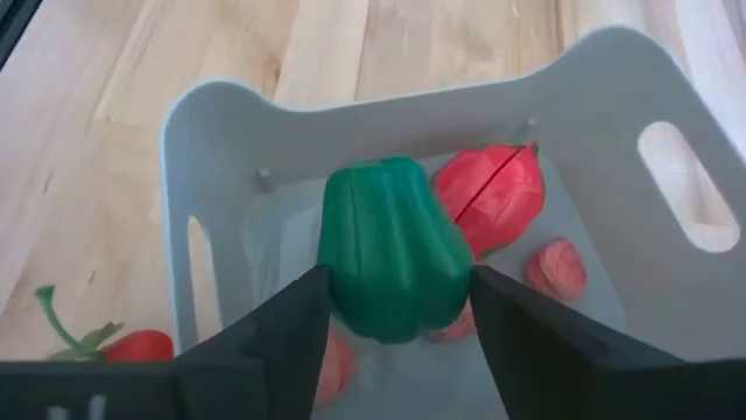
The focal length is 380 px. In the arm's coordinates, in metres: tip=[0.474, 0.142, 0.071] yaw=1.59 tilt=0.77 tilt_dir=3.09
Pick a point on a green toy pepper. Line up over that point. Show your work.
Green toy pepper: at (391, 244)
Spot straight below the gripper: (407, 276)
Error right in the image: about -0.006 m
Error up in the image: about 0.006 m
Image right, in the arm's axes = (cos(yaw), sin(yaw)) = (cos(1.59), sin(1.59)) = (-0.019, 1.000)
Image up, in the arm's axes = (-sin(yaw), cos(yaw)) = (-1.000, -0.019)
Move = error right * image right + error up * image up = -0.006 * (-0.019, 1.000) + 0.006 * (-1.000, -0.019) = (-0.006, -0.006) m
Goal = tip + move = (0.474, 0.142) + (-0.006, -0.006) = (0.468, 0.136) m
Distance to move = sqrt((-0.006)^2 + (-0.006)^2) = 0.008 m
Lined up before the move (within 0.02 m)? 0.008 < 0.02, so yes
